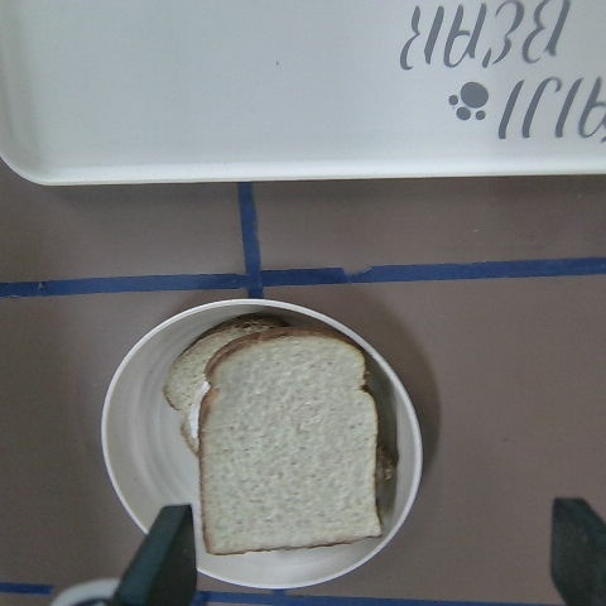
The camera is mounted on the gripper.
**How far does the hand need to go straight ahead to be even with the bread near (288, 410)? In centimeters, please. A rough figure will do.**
~17 centimeters

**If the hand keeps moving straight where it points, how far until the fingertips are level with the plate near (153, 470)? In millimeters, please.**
~225 millimeters

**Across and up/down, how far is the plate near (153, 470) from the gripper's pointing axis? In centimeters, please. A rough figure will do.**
left 13 centimeters / down 7 centimeters

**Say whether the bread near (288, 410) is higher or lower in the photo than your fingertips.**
higher

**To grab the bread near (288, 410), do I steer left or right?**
left

